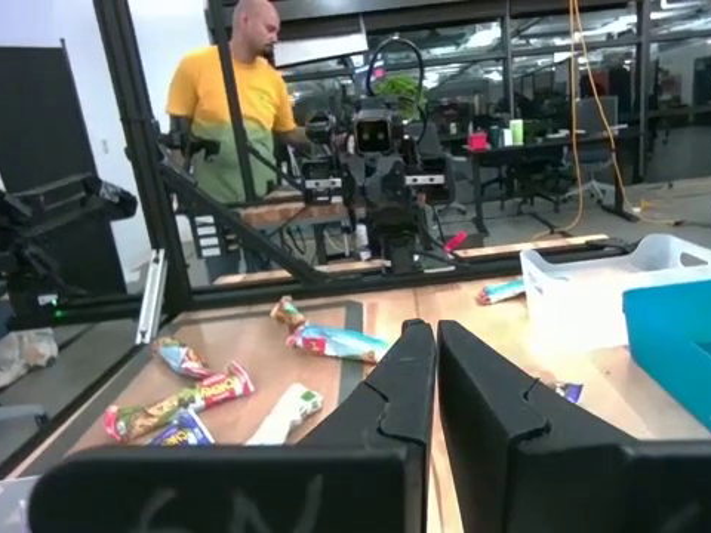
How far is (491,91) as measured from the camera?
4555 millimetres

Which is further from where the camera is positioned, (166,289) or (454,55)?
(454,55)

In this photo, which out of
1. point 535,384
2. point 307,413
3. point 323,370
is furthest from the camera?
point 323,370

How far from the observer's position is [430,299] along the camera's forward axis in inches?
27.66

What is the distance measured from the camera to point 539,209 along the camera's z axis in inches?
199.82

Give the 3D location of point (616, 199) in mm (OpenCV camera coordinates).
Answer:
(2602, -672, 4575)

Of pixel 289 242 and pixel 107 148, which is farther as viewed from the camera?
pixel 107 148

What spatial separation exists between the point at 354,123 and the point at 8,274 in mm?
604

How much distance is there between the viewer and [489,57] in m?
4.469

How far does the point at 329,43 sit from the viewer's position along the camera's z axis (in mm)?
3570

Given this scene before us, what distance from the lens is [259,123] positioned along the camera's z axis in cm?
204.4

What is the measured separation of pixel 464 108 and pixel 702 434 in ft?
15.314

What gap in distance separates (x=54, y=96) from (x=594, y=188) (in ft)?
15.609

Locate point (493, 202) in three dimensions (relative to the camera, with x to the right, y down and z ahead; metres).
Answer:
(1.505, -0.699, 5.120)

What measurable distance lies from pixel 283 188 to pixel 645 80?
163.06 inches

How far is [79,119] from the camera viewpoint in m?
2.922

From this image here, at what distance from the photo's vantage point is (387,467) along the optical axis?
0.035m

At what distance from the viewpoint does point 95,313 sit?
81.4 cm

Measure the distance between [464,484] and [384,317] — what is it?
585mm

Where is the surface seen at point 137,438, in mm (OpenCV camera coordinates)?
(-199, 158, 458)

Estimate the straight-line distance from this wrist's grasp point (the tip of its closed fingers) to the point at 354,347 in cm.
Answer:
44.1

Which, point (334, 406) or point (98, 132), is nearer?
point (334, 406)

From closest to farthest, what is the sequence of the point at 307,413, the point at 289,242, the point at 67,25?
the point at 307,413 < the point at 289,242 < the point at 67,25

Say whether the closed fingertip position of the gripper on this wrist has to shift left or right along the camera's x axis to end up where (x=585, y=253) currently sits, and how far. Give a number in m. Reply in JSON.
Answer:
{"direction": "right", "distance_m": 0.356}

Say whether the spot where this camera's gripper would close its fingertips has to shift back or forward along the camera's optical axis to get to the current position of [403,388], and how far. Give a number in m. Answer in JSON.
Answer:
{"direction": "back", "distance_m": 0.037}

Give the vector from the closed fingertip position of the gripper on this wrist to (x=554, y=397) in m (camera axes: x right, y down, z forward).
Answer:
(0.009, 0.001, -0.041)

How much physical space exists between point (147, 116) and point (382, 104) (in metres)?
0.348
